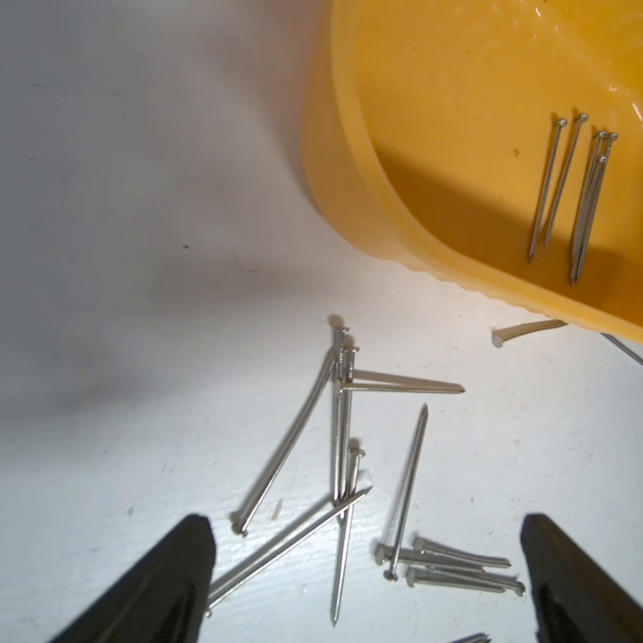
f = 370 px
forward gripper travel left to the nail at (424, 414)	3.1in
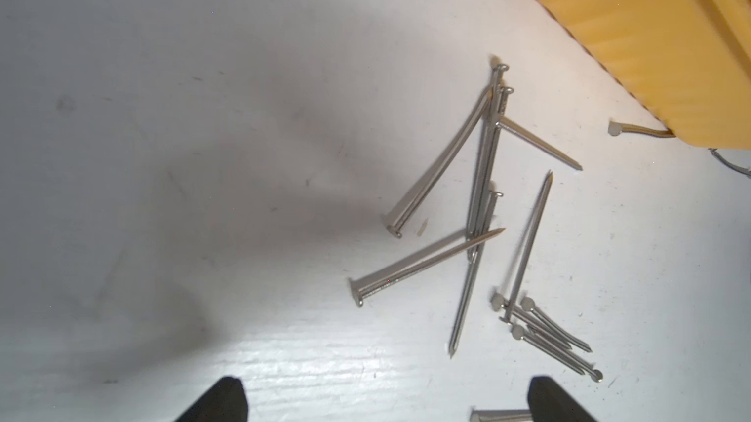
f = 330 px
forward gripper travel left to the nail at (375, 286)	1.6in
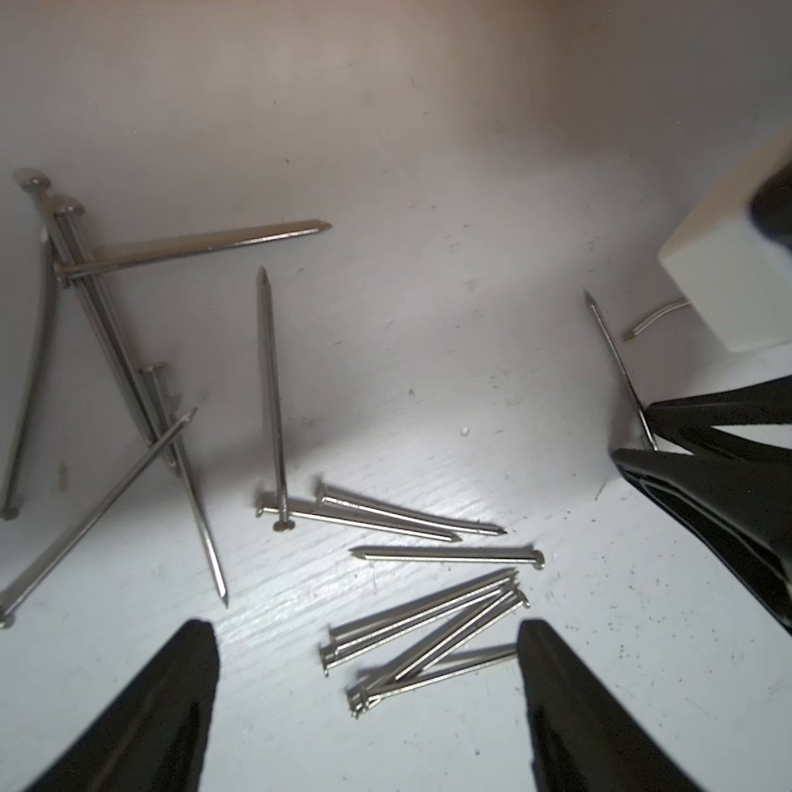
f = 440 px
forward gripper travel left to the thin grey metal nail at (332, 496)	2.0in
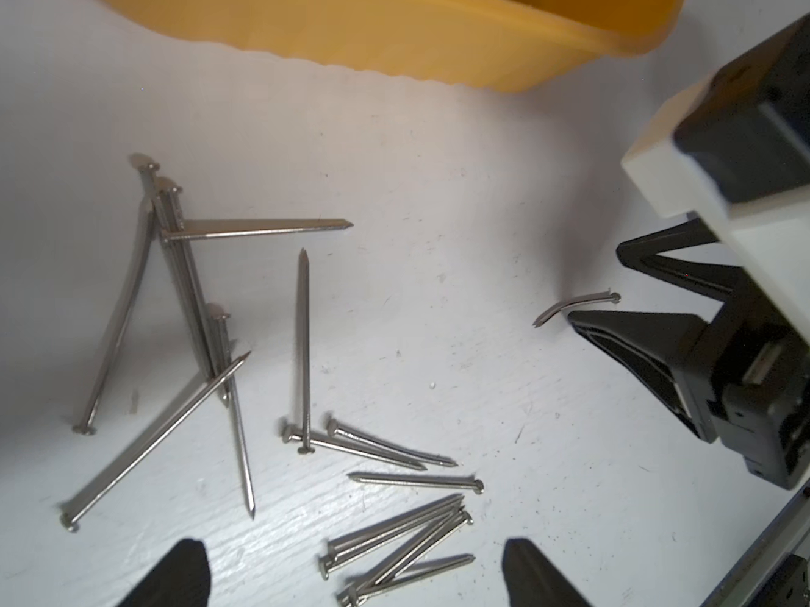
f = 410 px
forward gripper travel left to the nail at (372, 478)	2.8in
